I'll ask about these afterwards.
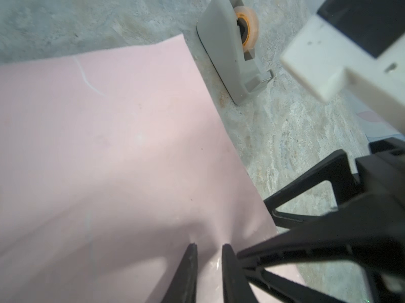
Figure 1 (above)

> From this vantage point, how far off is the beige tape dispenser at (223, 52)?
The beige tape dispenser at (223, 52) sits about 21.5 cm away.
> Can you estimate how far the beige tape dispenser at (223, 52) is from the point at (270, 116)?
Roughly 11.6 cm.
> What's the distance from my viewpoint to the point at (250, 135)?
I'd estimate 24.0 cm.
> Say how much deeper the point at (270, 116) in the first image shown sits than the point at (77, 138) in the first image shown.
18.6 cm farther.
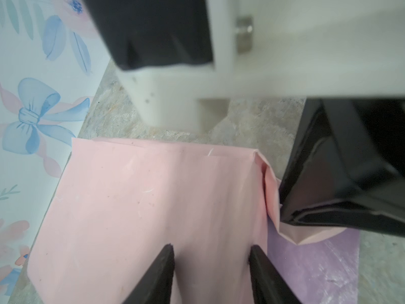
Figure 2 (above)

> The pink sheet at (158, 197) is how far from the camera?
The pink sheet at (158, 197) sits about 11.8 cm away.
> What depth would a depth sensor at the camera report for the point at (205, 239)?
I'd estimate 9.0 cm.
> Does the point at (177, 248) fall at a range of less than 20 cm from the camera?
Yes.
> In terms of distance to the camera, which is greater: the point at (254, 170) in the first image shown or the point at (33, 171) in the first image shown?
the point at (254, 170) in the first image shown
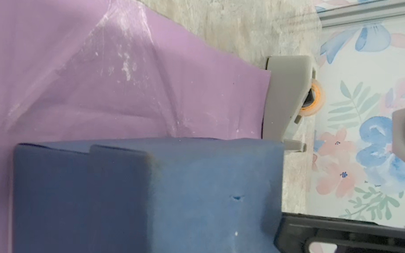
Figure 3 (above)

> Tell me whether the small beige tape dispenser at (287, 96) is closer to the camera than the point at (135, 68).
No.
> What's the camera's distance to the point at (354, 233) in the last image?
It's 16.0 cm away.
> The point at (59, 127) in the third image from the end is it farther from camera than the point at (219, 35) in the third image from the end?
No.
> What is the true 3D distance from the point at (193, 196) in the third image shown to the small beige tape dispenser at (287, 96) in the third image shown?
My estimate is 32.5 cm.
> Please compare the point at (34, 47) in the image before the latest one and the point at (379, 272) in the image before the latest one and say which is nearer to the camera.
I'd say the point at (379, 272) in the image before the latest one.
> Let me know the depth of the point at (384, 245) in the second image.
10.3 cm from the camera.
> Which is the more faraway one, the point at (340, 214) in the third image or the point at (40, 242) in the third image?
My answer is the point at (340, 214) in the third image.
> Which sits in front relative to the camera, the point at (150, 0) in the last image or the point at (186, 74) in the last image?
Should be the point at (150, 0) in the last image.
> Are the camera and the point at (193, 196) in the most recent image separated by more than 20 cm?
No.
